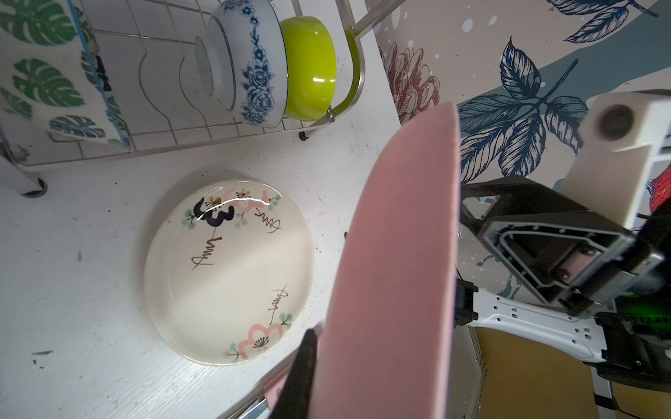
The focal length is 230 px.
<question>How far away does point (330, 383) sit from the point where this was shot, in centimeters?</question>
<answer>6.2 cm</answer>
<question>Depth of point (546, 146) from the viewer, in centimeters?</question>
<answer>54.1 cm</answer>
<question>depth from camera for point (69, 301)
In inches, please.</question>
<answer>8.0 in</answer>
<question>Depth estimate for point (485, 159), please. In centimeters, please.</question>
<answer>62.9 cm</answer>
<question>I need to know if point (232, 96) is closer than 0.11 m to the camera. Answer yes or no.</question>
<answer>No</answer>
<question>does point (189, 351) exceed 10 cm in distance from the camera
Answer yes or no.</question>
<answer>Yes</answer>
